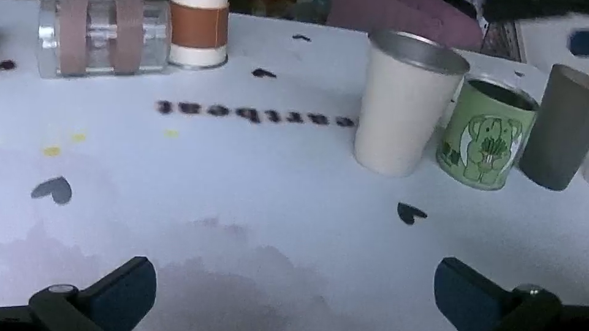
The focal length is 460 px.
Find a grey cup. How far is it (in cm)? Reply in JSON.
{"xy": [563, 135], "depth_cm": 37.3}
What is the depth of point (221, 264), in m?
0.25
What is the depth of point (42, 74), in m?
0.39
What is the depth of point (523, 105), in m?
0.37
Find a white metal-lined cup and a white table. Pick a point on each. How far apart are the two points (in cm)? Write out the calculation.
White metal-lined cup: at (404, 108), depth ≈ 32.3 cm
White table: at (174, 187), depth ≈ 29.6 cm
Gap in the image plane ≈ 16.8 cm
Depth gap = 32.3 - 29.6 = 2.7 cm
Straight-line distance = sqrt(gap in the image plane^2 + depth gap^2) = sqrt(16.8^2 + 2.7^2) = 17.0 cm
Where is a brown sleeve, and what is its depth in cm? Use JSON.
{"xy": [198, 25], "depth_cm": 44.8}
